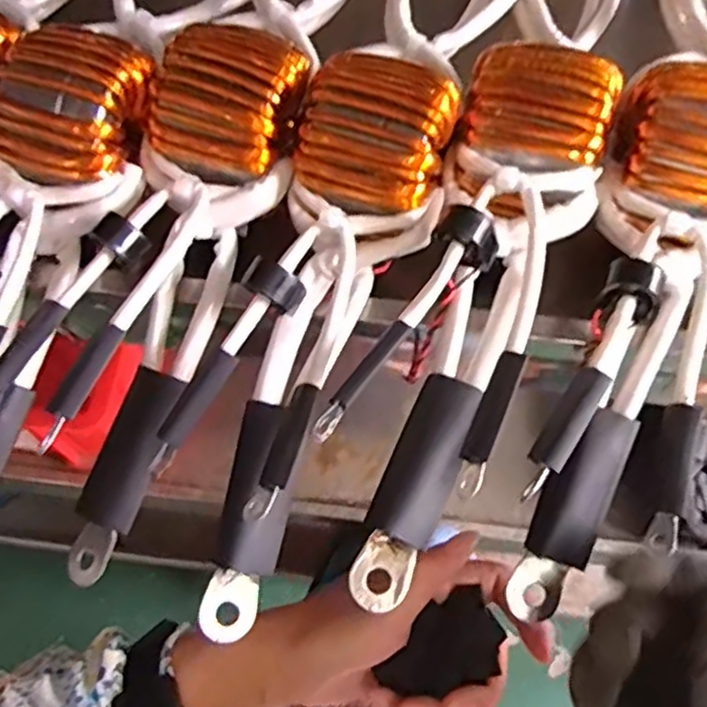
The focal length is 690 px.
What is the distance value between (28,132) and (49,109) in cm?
1.3

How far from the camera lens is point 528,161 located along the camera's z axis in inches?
11.82

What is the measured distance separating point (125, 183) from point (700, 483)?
626 millimetres

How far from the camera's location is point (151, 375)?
30.5 cm

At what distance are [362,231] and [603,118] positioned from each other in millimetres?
111

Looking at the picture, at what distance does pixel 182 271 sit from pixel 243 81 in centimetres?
8.8

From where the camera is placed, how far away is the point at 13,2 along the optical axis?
340mm

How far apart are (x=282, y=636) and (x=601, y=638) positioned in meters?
0.147

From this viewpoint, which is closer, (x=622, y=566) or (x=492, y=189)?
(x=622, y=566)

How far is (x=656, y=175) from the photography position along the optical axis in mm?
293

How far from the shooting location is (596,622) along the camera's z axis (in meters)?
0.260

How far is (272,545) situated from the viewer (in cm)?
29.1

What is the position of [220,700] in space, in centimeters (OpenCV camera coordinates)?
(-6.6, 17.3, 34.2)

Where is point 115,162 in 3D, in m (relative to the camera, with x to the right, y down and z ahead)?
(-0.104, -0.083, 0.300)

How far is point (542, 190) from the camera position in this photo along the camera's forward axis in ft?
0.932

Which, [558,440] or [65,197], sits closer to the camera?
[558,440]

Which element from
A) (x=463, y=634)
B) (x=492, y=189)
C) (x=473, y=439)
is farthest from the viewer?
(x=463, y=634)

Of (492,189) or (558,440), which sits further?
(492,189)

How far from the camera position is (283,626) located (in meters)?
0.331

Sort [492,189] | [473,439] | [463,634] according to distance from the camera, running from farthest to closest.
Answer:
[463,634], [492,189], [473,439]

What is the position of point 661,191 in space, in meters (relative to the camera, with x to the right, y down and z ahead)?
(0.133, -0.070, 0.296)

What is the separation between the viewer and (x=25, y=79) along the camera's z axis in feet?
0.956
